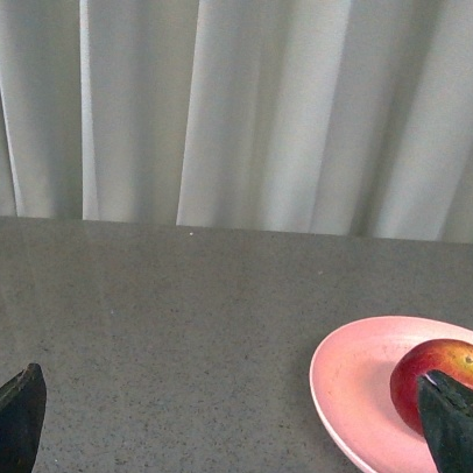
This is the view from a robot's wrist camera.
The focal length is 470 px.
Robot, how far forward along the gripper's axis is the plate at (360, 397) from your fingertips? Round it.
~0.23 m
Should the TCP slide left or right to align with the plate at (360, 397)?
right
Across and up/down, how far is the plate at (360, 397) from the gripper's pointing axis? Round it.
right by 0.15 m and down by 0.23 m
